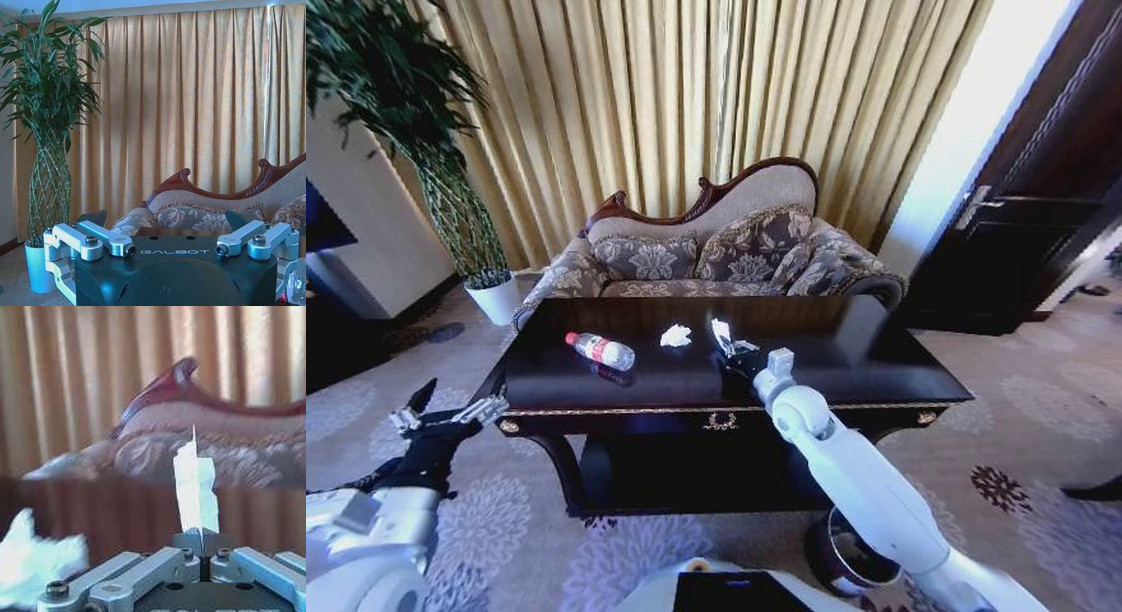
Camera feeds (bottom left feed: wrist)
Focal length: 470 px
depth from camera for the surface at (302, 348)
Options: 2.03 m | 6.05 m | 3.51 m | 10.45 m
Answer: 2.03 m
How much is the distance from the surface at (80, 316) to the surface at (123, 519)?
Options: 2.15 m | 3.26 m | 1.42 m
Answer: 2.15 m
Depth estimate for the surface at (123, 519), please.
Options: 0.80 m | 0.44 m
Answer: 0.44 m
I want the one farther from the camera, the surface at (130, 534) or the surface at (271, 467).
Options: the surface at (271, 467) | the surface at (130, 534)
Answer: the surface at (271, 467)
